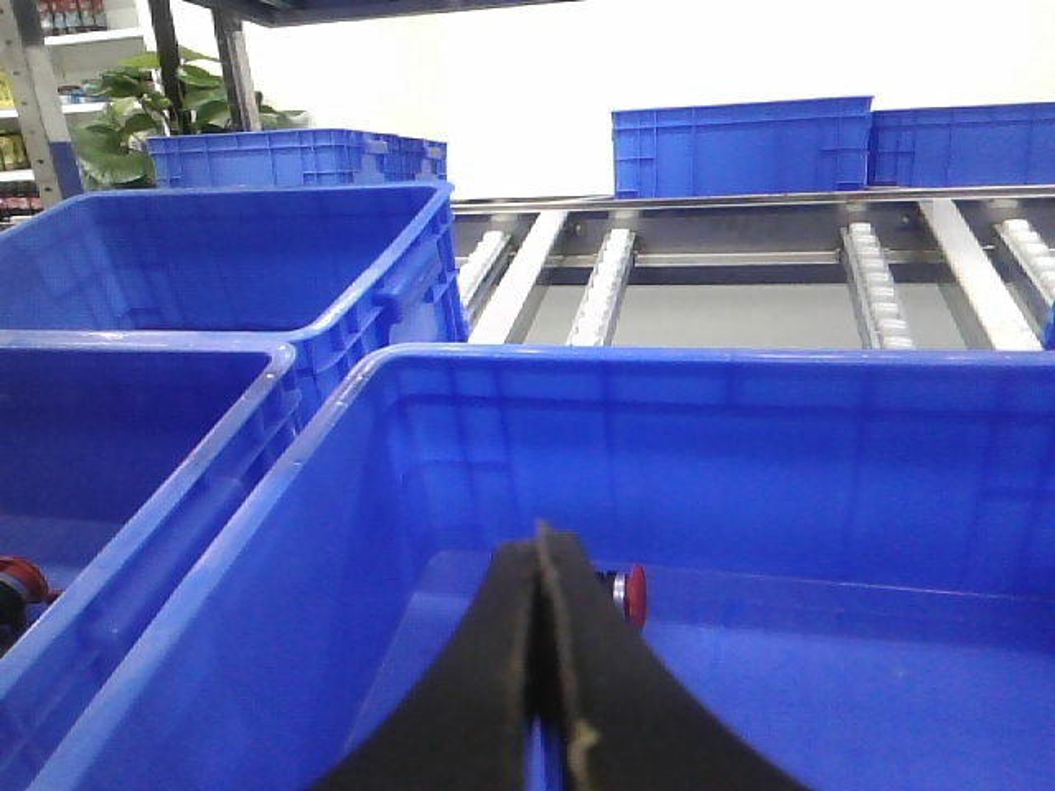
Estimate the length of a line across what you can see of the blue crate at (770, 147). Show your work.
True span ~ 41.5 cm
Opposite edges: (616, 153), (868, 142)
Span in the image = sqrt((868 - 616)**2 + (153 - 142)**2) = 252 px
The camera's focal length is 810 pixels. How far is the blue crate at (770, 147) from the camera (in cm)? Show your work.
Depth = focal length * true span / span in the image = 810 * 41.5 / 252 = 133.4 cm
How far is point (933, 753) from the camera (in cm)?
40.8
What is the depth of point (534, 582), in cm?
9.9
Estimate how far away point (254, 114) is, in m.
2.13
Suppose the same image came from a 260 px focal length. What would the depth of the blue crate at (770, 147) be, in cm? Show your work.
Depth = focal length * true span / span in the image = 260 * 41.5 / 252 = 42.8 cm
